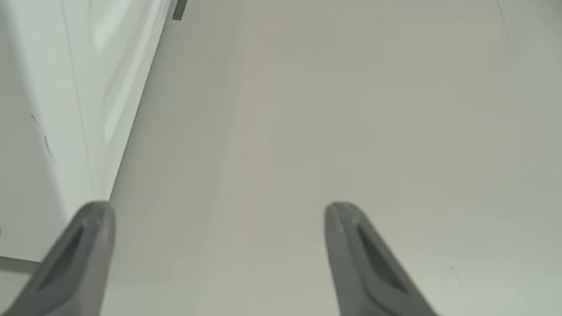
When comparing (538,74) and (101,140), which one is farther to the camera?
(538,74)

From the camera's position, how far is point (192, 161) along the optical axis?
21.39 inches

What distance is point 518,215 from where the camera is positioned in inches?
22.16

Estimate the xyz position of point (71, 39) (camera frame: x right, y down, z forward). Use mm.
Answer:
(-123, -70, 306)

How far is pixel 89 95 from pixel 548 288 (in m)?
0.43

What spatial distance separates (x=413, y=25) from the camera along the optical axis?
0.77m

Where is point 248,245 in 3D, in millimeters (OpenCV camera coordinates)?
(-30, 80, 485)

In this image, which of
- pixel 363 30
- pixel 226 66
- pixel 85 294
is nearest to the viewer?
pixel 85 294

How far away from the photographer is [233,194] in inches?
20.53

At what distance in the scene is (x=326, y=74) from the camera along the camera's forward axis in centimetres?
67.2

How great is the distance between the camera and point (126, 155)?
1.749 feet

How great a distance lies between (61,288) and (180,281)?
1.265 feet

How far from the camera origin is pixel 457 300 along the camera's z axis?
0.48 meters

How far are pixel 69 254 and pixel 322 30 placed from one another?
0.68m

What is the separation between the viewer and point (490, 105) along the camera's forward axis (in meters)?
0.68

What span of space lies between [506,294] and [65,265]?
0.49 meters

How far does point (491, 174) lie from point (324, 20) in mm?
302

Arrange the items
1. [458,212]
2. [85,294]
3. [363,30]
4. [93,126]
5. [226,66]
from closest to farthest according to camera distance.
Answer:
1. [85,294]
2. [93,126]
3. [458,212]
4. [226,66]
5. [363,30]

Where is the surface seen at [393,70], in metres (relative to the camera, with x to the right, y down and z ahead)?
(0.133, -0.106, 0.696)

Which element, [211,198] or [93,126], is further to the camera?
[211,198]

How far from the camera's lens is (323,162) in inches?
22.43

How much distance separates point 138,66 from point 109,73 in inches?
5.21

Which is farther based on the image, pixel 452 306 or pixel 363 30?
pixel 363 30
